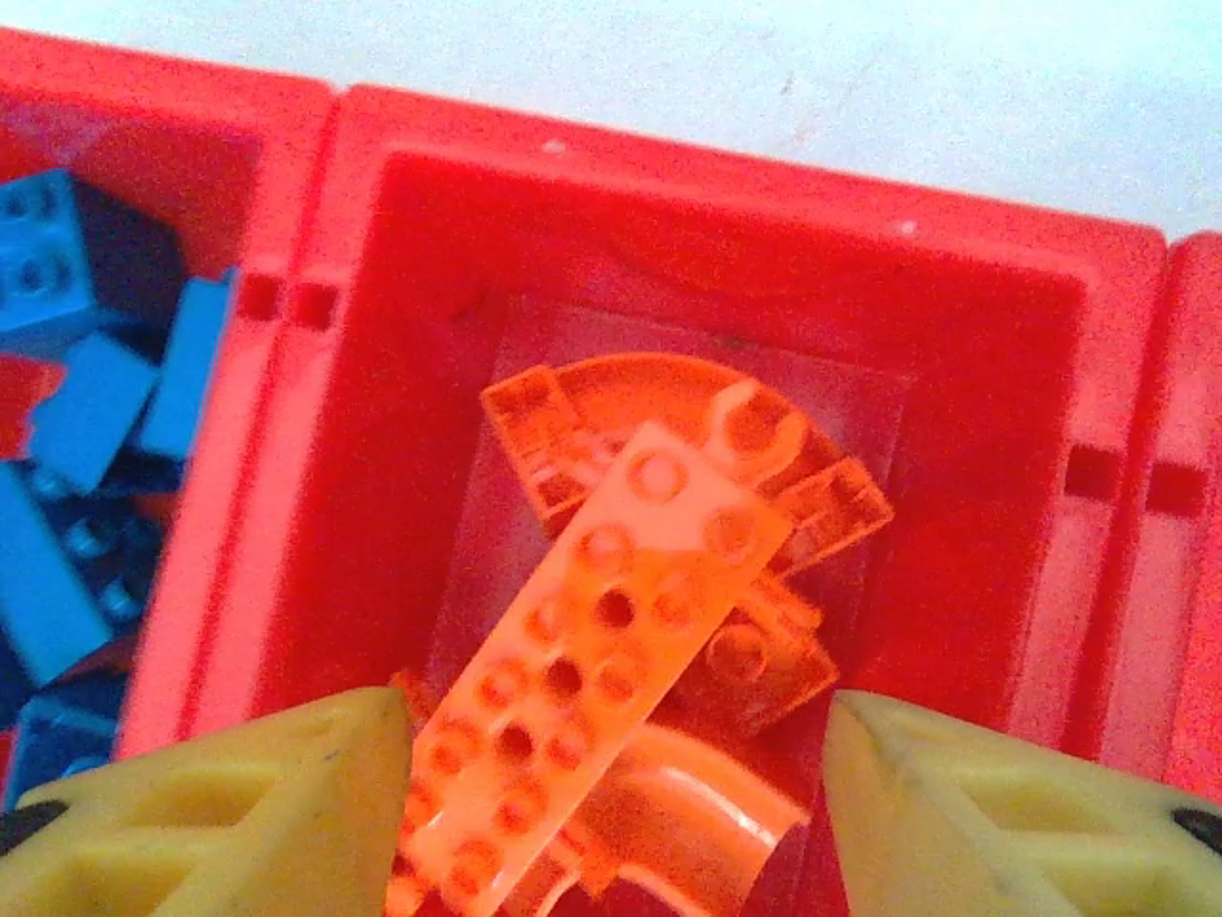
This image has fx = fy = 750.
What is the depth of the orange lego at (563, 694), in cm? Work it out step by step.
Actual span ≈ 3.0 cm
Edge pixels: (487, 638), (627, 741)
Span in pixels = √((627 - 487)² + (741 - 638)²) = 174 px
Depth = focal length · actual span / span in pixels = 750 · 3.0 / 174 = 12.9 cm
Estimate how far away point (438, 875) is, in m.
0.13
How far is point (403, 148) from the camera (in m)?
0.11
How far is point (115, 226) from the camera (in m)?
0.17
